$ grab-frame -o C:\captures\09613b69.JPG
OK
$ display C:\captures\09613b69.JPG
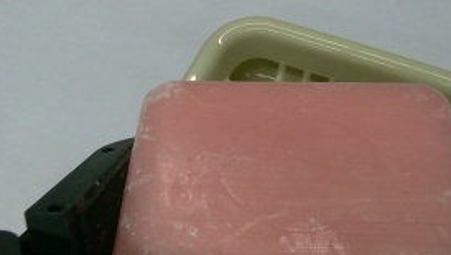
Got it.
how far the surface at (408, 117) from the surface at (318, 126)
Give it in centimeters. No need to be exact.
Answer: 2 cm
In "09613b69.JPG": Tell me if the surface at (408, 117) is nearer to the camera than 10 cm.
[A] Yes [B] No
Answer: A
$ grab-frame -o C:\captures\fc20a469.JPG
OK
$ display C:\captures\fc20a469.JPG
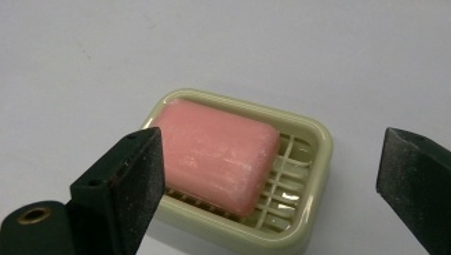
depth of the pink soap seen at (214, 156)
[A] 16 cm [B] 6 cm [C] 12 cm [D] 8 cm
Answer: A
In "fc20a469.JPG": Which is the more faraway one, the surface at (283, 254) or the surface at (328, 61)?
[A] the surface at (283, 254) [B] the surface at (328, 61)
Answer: B
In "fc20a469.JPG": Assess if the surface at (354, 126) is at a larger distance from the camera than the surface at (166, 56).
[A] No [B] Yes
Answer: A
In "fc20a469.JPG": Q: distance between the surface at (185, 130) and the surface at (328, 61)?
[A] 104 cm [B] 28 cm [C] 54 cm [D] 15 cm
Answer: D
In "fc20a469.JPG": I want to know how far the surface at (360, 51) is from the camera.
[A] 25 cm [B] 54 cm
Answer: A
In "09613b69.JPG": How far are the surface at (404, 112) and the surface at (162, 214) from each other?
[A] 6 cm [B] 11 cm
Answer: A
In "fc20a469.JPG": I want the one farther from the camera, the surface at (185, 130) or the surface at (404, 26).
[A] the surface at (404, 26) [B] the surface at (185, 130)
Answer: A
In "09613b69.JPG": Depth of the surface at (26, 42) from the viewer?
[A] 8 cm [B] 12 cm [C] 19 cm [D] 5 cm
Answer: C
